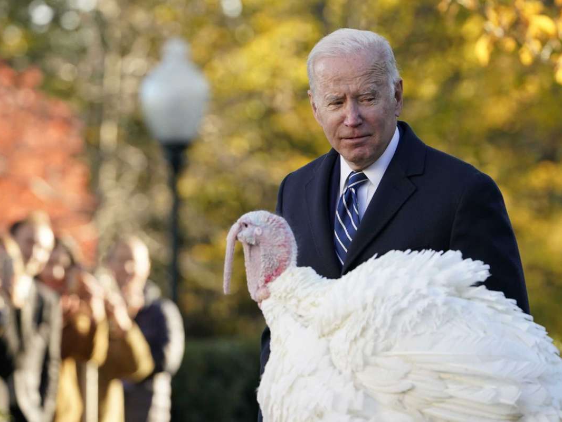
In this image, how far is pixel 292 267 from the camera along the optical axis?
6.59m

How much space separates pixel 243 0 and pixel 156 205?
20.3ft

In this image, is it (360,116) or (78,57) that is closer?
(360,116)

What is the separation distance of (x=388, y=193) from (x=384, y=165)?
0.86ft

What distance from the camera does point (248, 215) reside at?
21.9 feet

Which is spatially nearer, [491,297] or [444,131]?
[491,297]

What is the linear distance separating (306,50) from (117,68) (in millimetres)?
6959

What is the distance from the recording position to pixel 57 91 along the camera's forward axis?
37091 mm

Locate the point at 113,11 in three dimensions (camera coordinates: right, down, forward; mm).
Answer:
(-3065, -3654, 35771)

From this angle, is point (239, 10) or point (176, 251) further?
point (239, 10)

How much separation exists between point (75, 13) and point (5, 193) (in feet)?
23.6

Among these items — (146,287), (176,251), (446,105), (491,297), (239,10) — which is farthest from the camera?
(239,10)

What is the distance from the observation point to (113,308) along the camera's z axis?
46.5ft

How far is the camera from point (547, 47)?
505 inches

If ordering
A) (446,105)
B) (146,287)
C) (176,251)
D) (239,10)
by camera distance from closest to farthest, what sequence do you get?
(146,287) < (176,251) < (446,105) < (239,10)

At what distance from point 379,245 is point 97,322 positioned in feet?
24.0

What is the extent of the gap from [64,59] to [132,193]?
292cm

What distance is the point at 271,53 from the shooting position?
30.9 metres

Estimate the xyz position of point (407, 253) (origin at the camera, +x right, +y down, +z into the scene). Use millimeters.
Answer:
(394, 132, 6095)

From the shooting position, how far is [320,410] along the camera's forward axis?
227 inches

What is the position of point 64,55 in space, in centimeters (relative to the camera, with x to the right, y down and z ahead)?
(-431, -308, 3878)

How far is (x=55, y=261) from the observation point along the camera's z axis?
545 inches

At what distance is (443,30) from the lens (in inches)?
942
